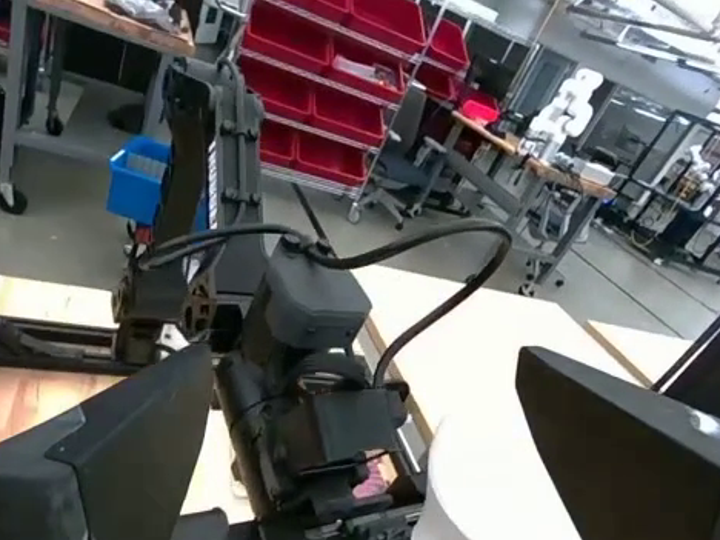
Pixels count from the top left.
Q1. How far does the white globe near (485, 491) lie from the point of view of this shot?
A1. 157 mm

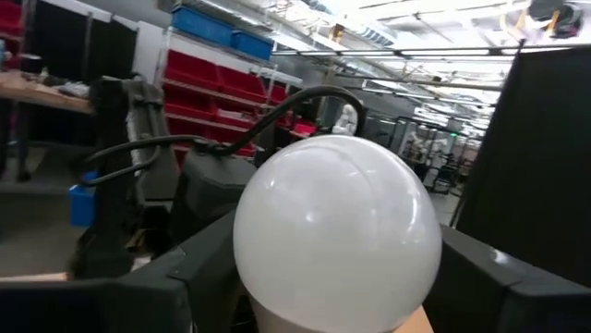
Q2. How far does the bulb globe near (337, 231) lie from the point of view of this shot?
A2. 66 mm

